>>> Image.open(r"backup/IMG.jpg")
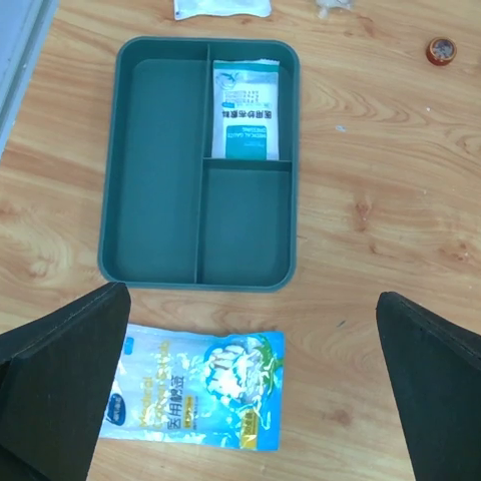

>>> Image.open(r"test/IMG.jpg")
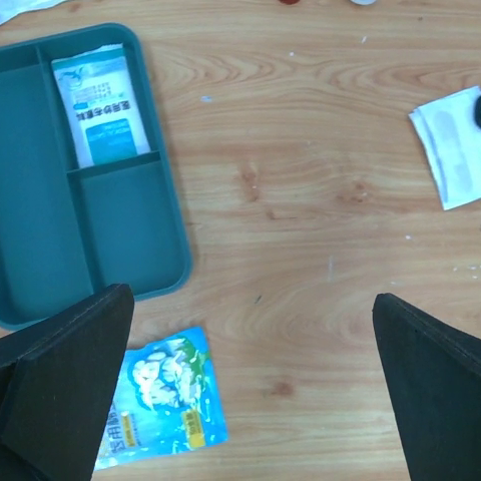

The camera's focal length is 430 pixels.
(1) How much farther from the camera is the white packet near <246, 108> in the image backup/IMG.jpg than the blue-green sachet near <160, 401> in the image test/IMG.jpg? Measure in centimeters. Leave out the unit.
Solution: 5
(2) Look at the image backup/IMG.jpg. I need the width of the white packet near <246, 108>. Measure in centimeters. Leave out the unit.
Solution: 6
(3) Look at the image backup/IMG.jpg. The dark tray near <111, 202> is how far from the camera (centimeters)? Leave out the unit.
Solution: 36
